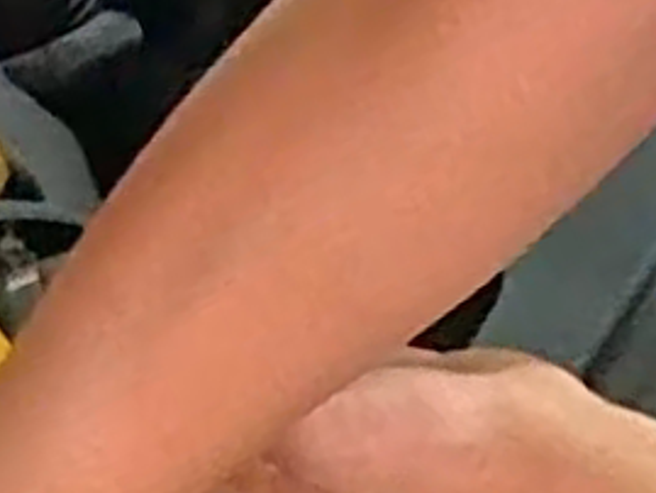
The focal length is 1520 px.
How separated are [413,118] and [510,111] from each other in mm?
19

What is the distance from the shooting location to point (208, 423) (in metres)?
0.342

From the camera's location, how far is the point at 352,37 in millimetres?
308

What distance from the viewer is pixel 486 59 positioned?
0.970 feet

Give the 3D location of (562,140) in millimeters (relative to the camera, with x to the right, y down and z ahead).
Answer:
(48, -22, 310)

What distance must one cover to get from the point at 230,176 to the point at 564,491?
14.6 cm

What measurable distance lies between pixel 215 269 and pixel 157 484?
0.058 m

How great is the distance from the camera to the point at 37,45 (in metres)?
0.875

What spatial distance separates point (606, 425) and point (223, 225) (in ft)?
0.502

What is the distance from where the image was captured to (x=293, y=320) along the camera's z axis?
0.328 meters

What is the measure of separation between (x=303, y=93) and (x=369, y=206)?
0.088 ft

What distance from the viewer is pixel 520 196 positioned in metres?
0.317

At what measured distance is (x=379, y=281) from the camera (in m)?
0.320

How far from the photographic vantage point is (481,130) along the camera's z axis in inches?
11.81

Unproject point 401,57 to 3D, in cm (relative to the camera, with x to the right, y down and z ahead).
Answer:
(1.5, -3.7, 30.1)

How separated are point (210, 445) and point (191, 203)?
0.058 metres

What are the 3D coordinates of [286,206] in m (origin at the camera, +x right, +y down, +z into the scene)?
(-0.009, -0.008, 0.315)

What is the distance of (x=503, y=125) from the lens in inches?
11.80
